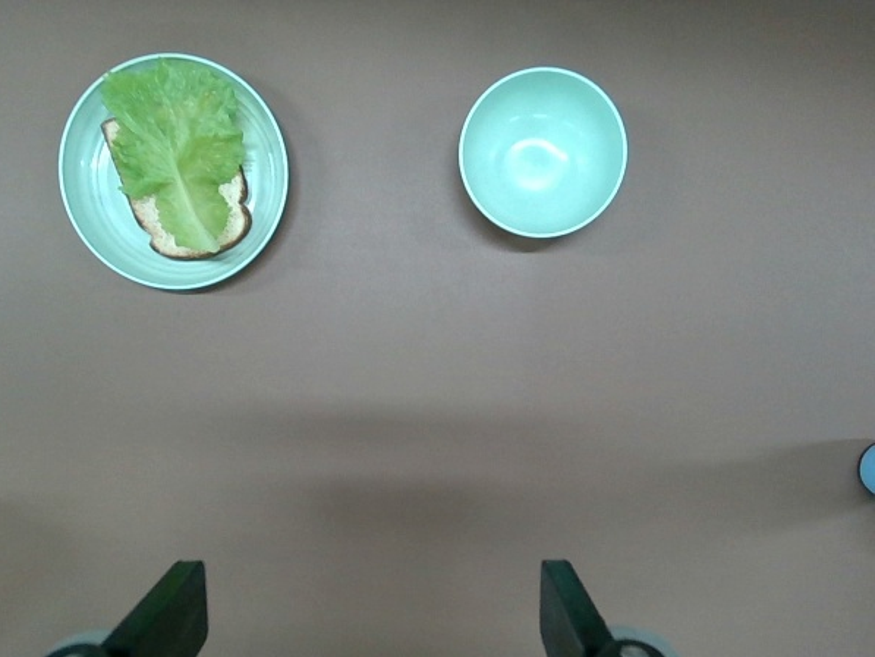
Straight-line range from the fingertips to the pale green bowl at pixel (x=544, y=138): 43.2 cm.
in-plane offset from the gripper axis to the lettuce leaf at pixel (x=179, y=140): Left: 18.4 cm / up: 21.7 cm.
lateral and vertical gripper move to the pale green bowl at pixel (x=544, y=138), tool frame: Right: 12.6 cm / up: 22.3 cm.
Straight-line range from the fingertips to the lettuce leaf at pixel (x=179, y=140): 43.4 cm.
